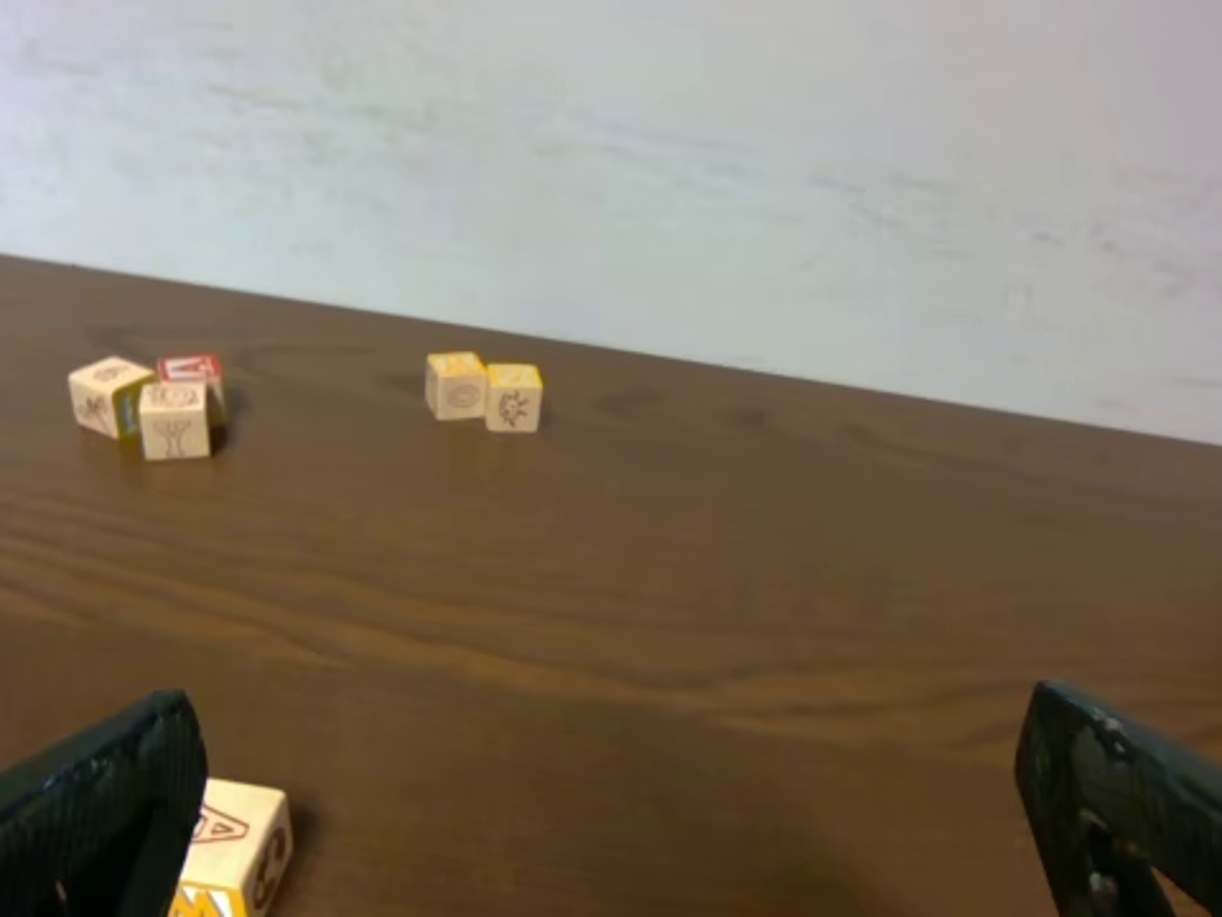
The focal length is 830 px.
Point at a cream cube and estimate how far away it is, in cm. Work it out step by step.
Pixel: (174, 406)
Edge pixels: (175, 383), (175, 457)
Span in pixels = 457 - 383 = 74 px
Actual span ≈ 3.7 cm
Distance = focal length × actual span / span in pixels = 830 × 3.7 / 74 = 41.5 cm
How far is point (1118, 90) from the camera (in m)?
0.503
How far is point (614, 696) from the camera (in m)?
0.325
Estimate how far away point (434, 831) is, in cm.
26.5
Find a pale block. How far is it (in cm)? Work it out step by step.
Pixel: (456, 378)
Edge pixels: (455, 352), (455, 419)
Span in pixels = 419 - 352 = 67 px
Actual span ≈ 3.9 cm
Distance = focal length × actual span / span in pixels = 830 × 3.9 / 67 = 48.3 cm
